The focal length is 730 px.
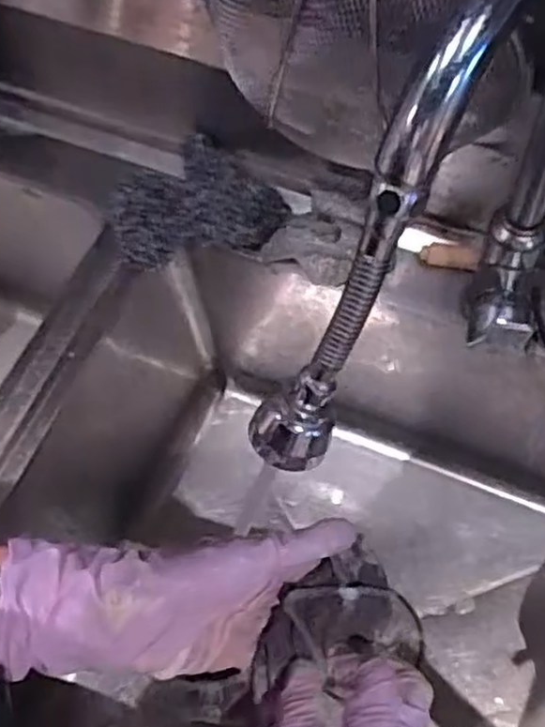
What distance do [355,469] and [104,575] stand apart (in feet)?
1.472

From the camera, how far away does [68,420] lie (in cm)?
60.2

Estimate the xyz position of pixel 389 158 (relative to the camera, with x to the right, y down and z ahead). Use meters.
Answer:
(0.044, -0.072, 0.271)

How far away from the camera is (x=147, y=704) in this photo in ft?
2.165

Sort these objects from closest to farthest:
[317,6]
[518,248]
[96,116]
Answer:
[317,6] → [518,248] → [96,116]

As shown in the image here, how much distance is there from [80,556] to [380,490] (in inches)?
17.77

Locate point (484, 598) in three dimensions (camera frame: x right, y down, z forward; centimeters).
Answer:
(20.7, 23.0, 67.2)

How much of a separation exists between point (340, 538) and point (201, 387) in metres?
0.417

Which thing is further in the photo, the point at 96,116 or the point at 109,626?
the point at 96,116

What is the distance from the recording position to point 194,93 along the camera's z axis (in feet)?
2.009

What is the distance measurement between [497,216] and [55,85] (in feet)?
1.275

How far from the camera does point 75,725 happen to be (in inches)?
25.48

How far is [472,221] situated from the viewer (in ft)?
1.933

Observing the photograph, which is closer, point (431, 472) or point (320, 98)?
point (320, 98)

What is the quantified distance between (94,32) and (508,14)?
1.374 ft

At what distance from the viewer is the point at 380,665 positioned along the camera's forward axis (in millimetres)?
357

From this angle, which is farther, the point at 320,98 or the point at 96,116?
the point at 96,116

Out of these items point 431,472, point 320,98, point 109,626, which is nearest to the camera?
point 109,626

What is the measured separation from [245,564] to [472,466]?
0.430 m

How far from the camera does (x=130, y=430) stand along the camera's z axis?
2.474 feet

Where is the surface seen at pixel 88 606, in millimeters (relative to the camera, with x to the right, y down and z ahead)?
(-84, 114, 338)

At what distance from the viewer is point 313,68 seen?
1.718 ft

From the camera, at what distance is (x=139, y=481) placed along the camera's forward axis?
783 millimetres
